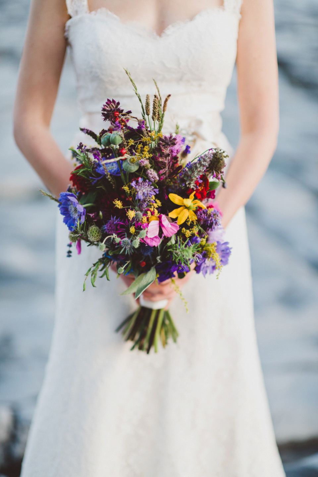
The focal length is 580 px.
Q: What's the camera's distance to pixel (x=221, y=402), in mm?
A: 1144mm
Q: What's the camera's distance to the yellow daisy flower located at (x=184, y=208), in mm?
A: 889mm
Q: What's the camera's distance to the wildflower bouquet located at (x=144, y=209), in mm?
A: 872mm
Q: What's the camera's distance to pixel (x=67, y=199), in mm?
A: 900mm
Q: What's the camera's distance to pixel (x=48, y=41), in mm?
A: 1121mm
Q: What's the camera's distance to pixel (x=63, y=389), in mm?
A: 1116mm
